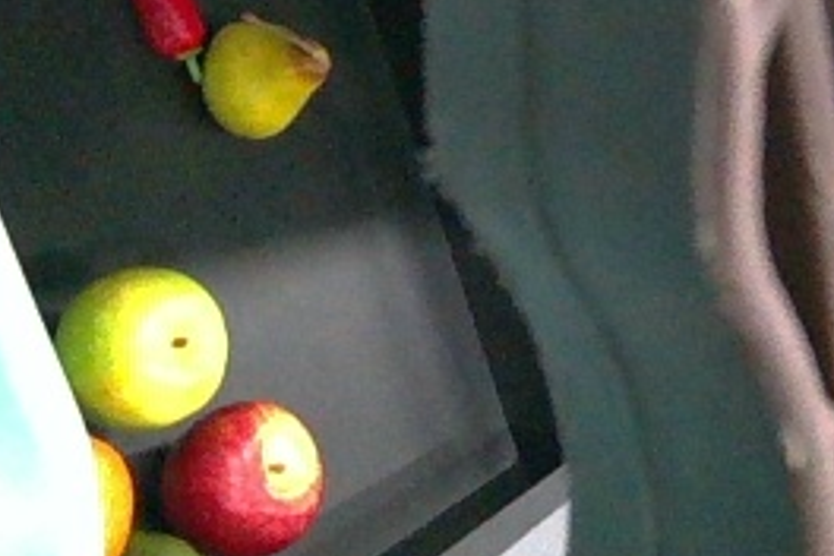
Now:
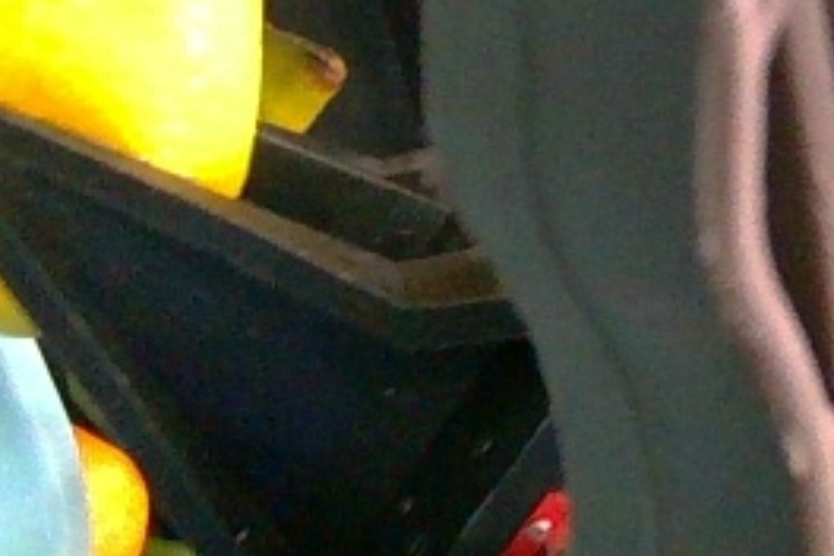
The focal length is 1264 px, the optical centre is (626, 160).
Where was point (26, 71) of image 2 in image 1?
moved
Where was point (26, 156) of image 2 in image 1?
moved
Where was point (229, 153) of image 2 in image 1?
moved
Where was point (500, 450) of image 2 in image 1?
moved
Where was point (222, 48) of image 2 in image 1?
moved
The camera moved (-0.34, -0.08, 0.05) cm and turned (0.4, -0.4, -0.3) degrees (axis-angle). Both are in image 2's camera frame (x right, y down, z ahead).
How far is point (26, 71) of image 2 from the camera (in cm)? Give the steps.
In image 1: it moved, so can't triangulate
Depth: about 13.4 cm
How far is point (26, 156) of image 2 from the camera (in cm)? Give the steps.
In image 1: it moved, so can't triangulate
Depth: about 12.8 cm
